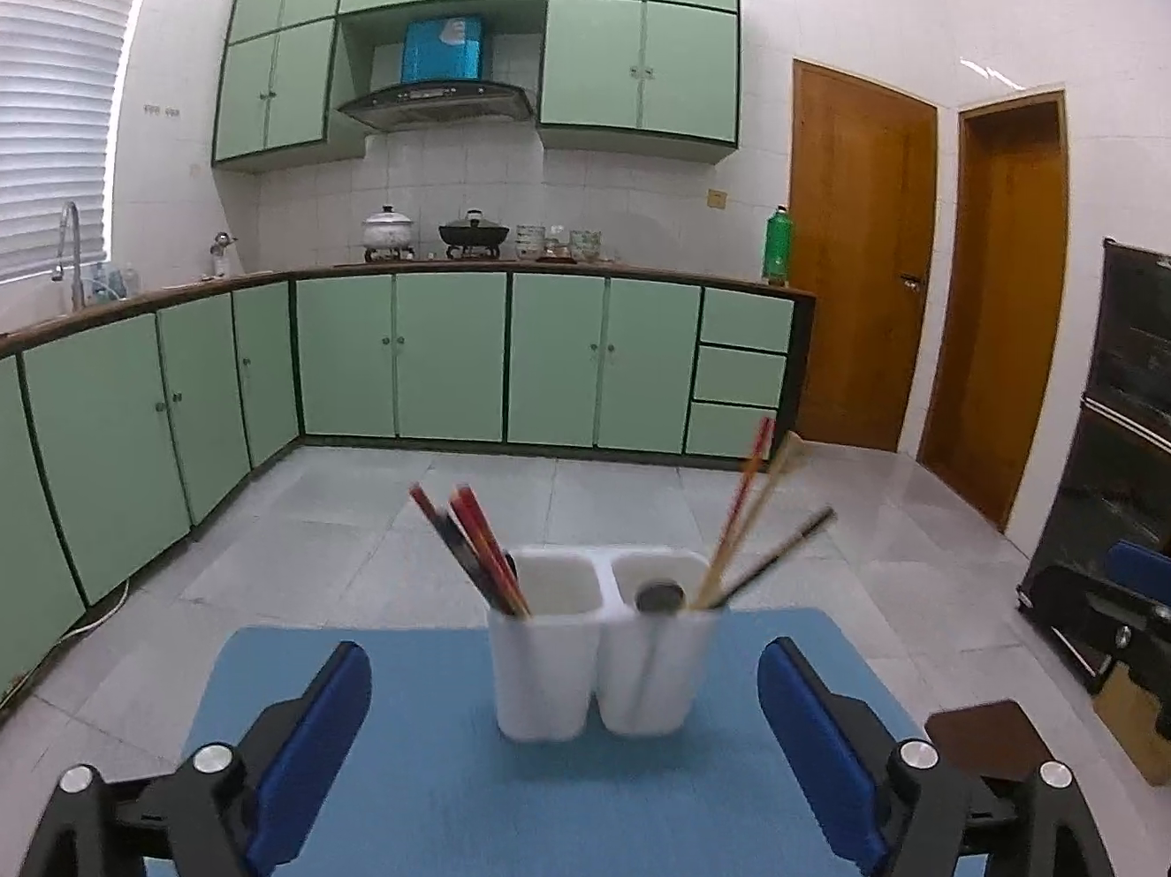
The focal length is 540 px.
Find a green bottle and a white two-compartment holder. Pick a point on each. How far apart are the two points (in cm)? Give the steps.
Green bottle: pixel (777, 230), depth ≈ 188.7 cm
White two-compartment holder: pixel (586, 641), depth ≈ 31.3 cm
Gap in the image plane ≈ 143.7 cm
Depth gap = 188.7 − 31.3 = 157.4 cm
Straight-line distance = √(gap in the image plane² + depth gap²) = √(143.7² + 157.4²) = 213.1 cm
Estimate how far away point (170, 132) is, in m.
1.410
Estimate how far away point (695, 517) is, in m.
1.800
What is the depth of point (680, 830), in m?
0.294
